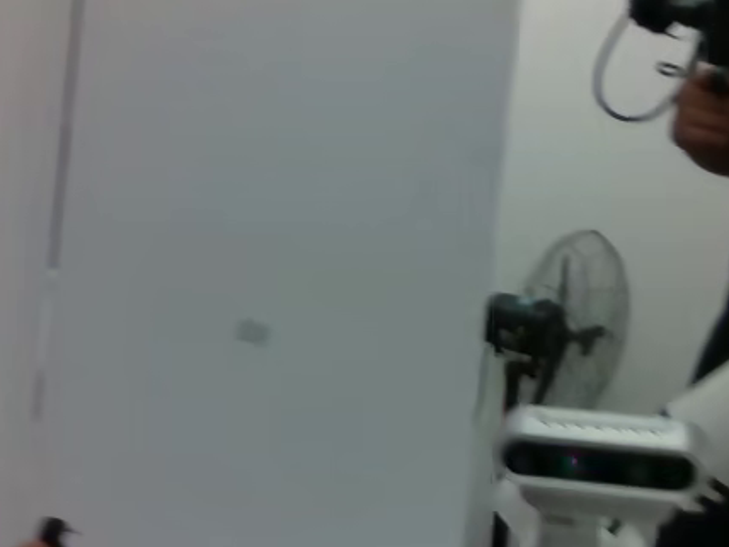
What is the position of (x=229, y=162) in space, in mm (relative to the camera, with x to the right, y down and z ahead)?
(-120, -98, 917)

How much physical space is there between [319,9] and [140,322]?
1.040 feet

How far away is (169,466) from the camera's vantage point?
3.016 ft

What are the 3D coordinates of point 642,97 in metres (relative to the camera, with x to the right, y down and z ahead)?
(0.735, -0.464, 2.864)

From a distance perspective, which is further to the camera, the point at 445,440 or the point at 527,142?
the point at 527,142

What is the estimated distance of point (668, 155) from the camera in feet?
9.529

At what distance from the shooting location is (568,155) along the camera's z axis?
2.923 metres

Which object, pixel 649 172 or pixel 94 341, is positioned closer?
pixel 94 341

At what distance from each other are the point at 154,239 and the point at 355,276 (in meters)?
0.185

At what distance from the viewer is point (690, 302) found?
2.953 metres

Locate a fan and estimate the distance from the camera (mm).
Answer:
[573,309], 3023 mm

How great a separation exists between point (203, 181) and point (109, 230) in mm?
98

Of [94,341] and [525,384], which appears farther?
[525,384]

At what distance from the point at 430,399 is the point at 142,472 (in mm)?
268

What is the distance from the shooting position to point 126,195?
3.044ft

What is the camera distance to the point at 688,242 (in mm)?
2915

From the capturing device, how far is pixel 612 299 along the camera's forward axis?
2.989 metres

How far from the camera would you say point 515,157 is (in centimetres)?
293.7
